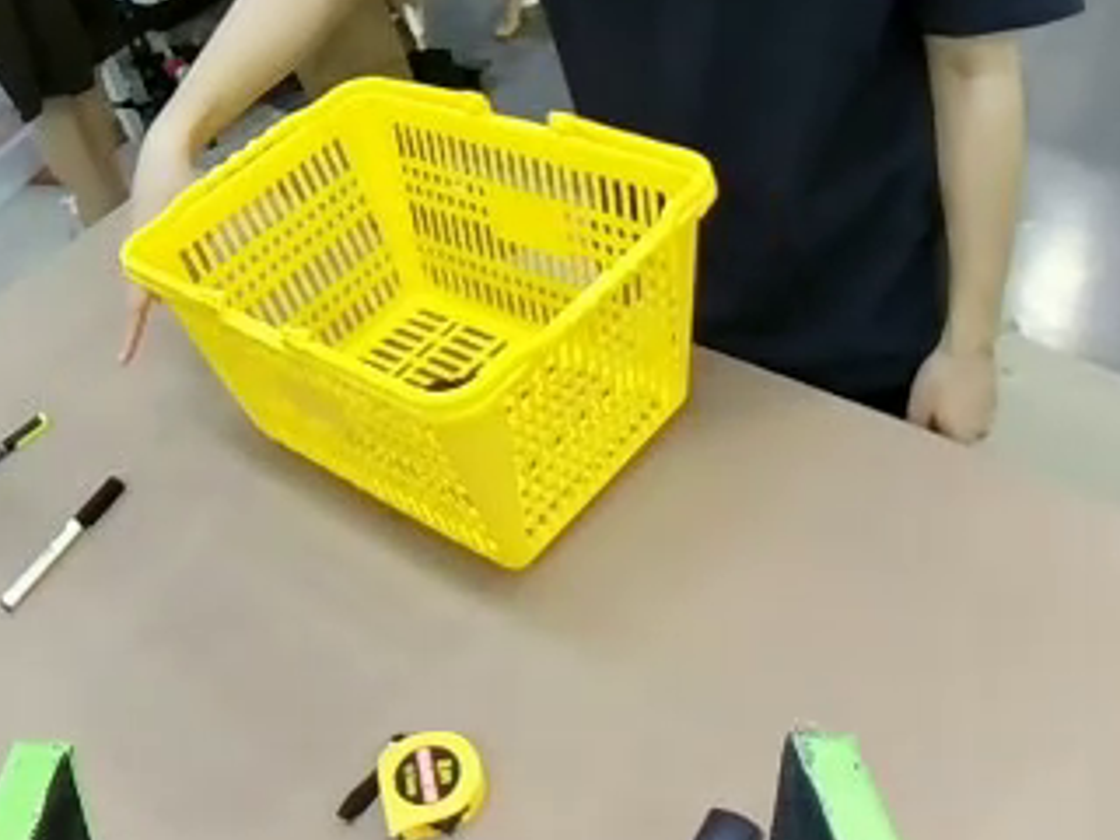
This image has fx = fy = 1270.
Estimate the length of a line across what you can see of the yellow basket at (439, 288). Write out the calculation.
Real span ~ 36.8 cm
Opposite edges: (234, 159), (678, 405)
Span in pixels = sqrt((678 - 234)**2 + (405 - 159)**2) = 508 px
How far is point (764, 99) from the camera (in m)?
0.865
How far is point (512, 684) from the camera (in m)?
0.743
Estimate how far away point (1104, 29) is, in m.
2.746
